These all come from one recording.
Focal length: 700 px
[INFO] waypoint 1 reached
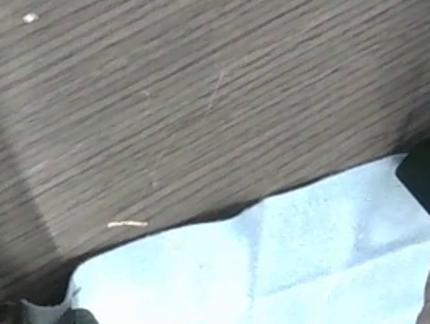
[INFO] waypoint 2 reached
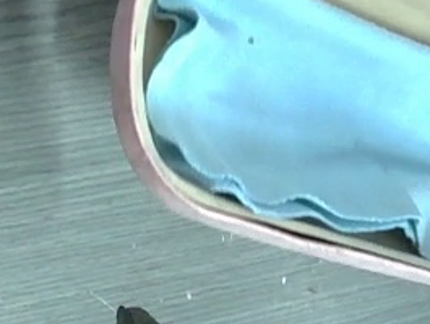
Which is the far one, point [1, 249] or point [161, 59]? Point [1, 249]
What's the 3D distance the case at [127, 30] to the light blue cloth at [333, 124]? 6.9 cm
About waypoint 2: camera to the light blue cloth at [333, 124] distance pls 18.5 cm
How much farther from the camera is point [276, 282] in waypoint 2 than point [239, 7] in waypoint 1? 9.9 cm
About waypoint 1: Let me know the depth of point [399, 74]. 17.4 cm
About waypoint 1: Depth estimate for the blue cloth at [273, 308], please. 18.9 cm
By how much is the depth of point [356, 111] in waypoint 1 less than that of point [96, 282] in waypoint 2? 3.1 cm
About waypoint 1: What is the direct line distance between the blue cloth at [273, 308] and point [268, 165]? 4.5 cm
